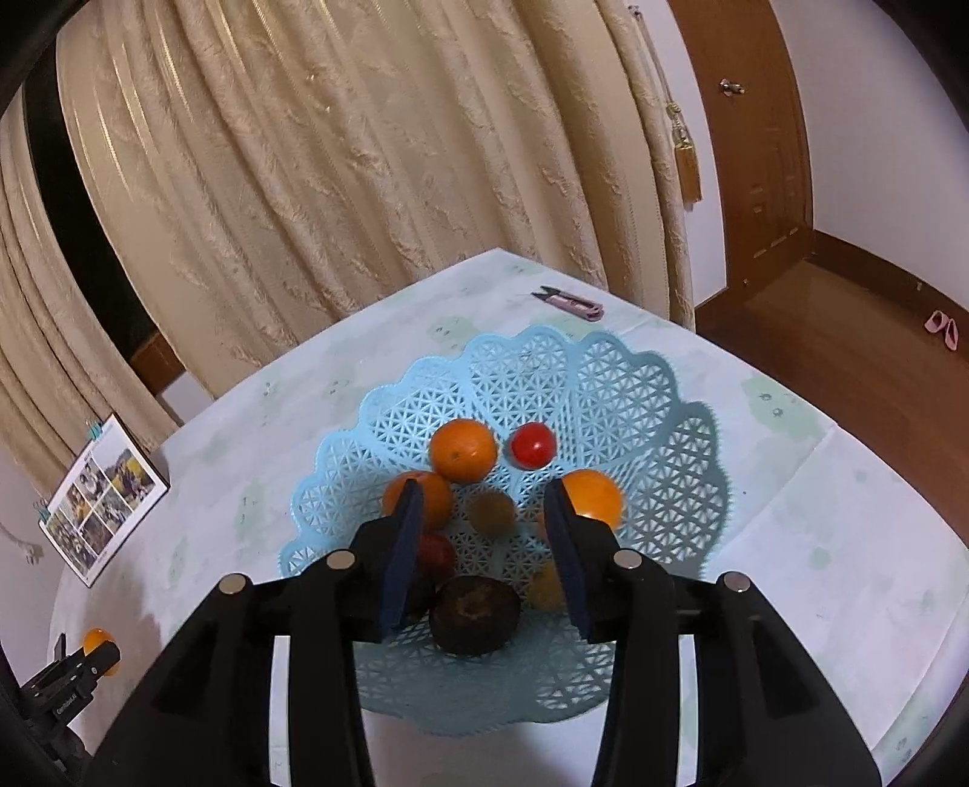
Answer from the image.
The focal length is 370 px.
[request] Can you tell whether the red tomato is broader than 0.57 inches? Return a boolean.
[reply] true
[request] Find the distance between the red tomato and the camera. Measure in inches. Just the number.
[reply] 7.9
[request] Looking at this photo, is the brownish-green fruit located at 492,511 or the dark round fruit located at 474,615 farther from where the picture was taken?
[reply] brownish-green fruit
